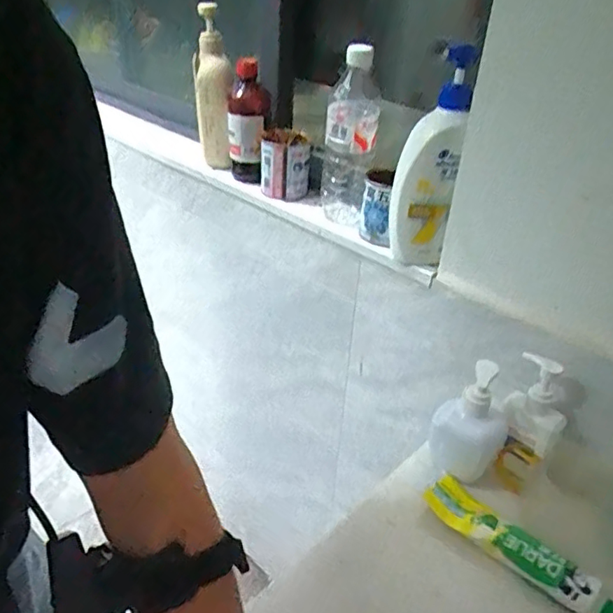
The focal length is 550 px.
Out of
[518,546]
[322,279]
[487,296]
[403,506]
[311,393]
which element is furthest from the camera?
[311,393]

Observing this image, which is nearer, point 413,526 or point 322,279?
point 413,526

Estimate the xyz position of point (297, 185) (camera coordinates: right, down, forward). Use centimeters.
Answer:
(-1.3, -18.3, 82.9)

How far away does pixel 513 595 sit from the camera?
1.661 feet

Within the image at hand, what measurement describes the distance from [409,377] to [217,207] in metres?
0.425

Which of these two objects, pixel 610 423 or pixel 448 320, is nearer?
pixel 610 423

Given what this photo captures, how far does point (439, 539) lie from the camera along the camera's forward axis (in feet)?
1.802

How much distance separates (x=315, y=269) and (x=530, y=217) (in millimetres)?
304

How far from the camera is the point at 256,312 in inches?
37.28

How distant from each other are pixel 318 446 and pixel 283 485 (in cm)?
12.4

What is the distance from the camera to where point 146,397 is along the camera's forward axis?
329mm

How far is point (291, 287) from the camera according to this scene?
876 mm

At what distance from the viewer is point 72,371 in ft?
0.885

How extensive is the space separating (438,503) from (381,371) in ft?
0.837

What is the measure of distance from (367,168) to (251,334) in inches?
14.81

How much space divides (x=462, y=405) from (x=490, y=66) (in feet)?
1.409

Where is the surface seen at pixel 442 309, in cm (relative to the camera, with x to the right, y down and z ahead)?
(16.4, 0.4, 66.1)

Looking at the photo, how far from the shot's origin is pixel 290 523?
101.8 centimetres

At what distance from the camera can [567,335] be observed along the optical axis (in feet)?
1.896

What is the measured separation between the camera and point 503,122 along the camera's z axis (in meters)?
0.747

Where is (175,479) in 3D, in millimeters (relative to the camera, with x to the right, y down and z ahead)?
(-81, 108, 342)

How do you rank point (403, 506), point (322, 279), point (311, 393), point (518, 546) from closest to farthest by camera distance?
point (518, 546), point (403, 506), point (322, 279), point (311, 393)
